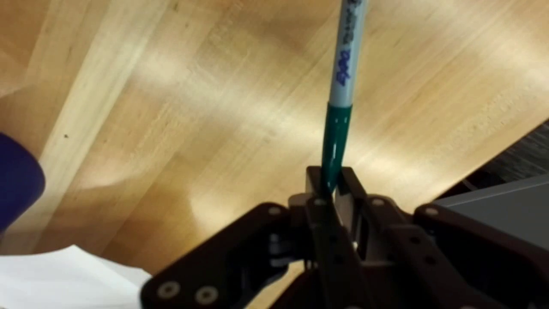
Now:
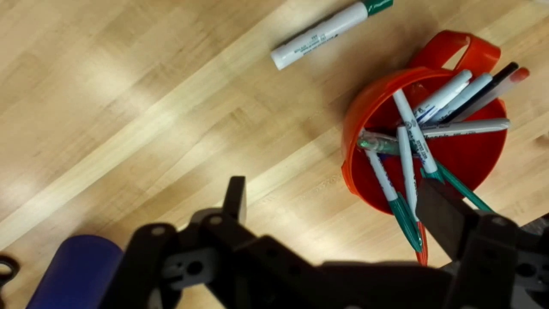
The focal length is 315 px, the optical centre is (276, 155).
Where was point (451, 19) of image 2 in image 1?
out of view
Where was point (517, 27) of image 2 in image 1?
out of view
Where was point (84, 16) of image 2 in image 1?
out of view
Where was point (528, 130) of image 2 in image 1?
out of view
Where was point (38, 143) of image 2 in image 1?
out of view
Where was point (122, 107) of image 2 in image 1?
out of view
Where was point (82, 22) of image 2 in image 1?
out of view
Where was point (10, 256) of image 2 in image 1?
out of view
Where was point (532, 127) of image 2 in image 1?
out of view
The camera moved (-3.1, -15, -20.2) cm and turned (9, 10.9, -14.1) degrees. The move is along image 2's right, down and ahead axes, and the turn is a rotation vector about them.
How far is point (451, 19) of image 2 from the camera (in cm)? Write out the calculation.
In image 1: out of view, so can't triangulate
Estimated depth ~ 30.2 cm
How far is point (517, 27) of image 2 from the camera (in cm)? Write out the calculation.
In image 1: out of view, so can't triangulate
Estimated depth ~ 31.0 cm
